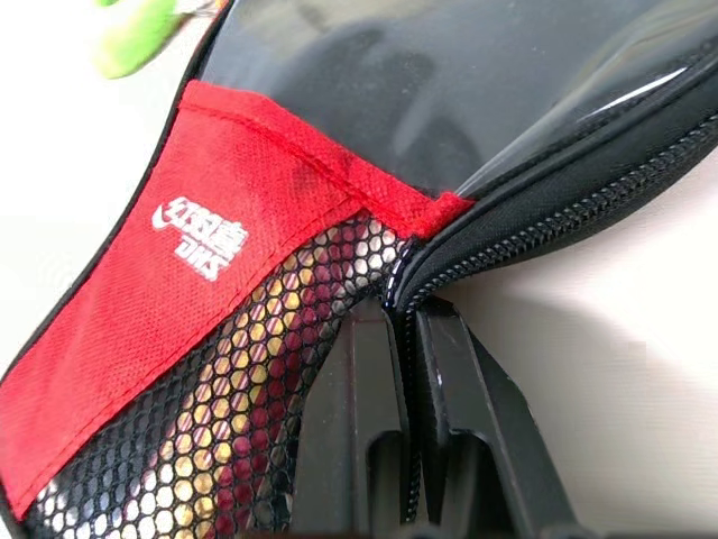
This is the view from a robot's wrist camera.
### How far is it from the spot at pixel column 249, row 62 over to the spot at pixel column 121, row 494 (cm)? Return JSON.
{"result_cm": 12.2}

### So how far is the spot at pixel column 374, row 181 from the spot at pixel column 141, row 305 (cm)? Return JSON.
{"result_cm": 6.7}

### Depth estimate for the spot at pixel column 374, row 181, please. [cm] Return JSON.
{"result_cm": 9.8}

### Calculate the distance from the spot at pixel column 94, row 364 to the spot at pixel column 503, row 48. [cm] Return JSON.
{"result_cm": 12.7}

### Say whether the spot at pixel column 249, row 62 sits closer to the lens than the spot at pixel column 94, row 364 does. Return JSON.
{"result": false}

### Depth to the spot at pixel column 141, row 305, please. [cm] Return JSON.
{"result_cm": 11.2}

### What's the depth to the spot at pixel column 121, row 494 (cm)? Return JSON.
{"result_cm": 9.4}

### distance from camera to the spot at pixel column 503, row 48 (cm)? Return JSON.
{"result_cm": 10.2}

